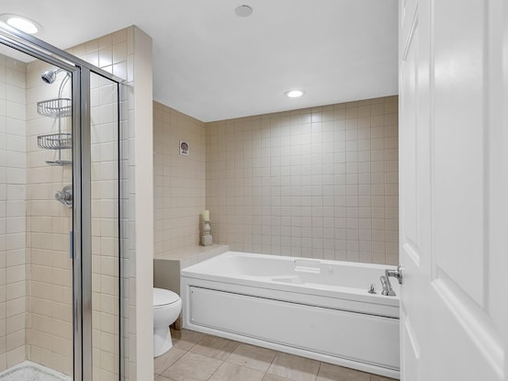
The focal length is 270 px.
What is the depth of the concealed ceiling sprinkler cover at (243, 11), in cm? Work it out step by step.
Edges: (234, 11), (253, 11)
True size: about 10.3 cm
Apparent size = 253 - 234 = 19 px
Depth = focal length * true size / apparent size = 270 * 10.3 / 19 = 146.4 cm
